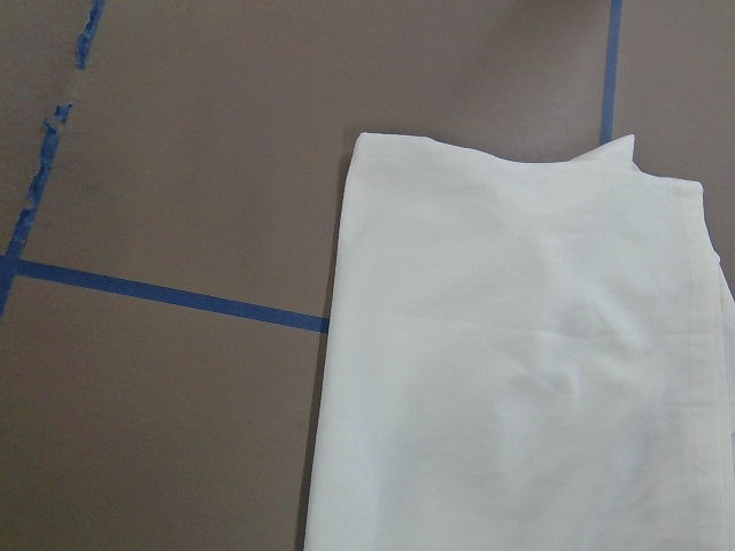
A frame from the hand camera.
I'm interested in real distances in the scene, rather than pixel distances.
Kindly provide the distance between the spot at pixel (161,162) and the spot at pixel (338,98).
13.5 centimeters
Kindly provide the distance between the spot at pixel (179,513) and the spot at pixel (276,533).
6.0 centimeters
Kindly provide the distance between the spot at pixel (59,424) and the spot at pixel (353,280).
20.3 centimeters
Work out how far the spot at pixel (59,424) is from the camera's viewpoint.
32.4 centimeters
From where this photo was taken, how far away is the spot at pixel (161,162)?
36.6 centimeters
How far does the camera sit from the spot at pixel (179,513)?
32.5 centimeters
